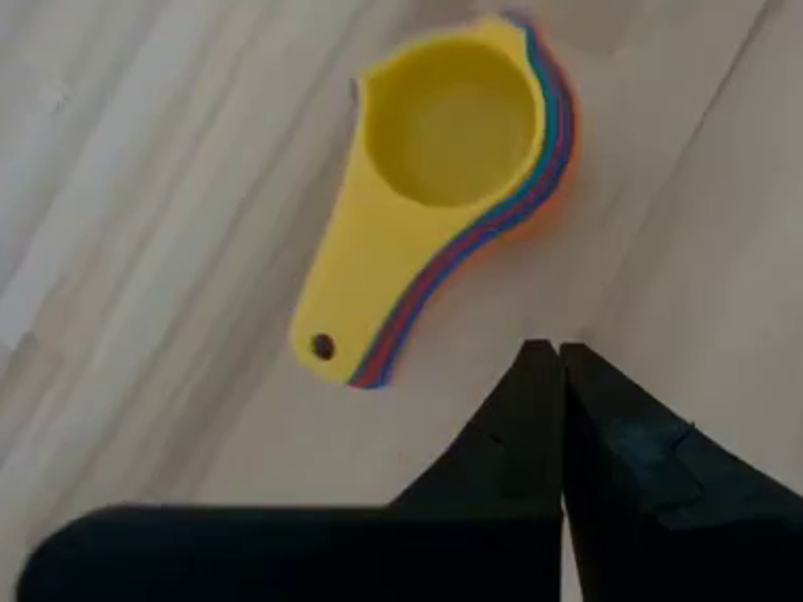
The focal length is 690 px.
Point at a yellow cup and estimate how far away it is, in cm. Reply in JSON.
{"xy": [465, 132], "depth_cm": 24.3}
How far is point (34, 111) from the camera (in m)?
0.339
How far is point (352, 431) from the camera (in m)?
0.298
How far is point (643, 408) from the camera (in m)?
0.082
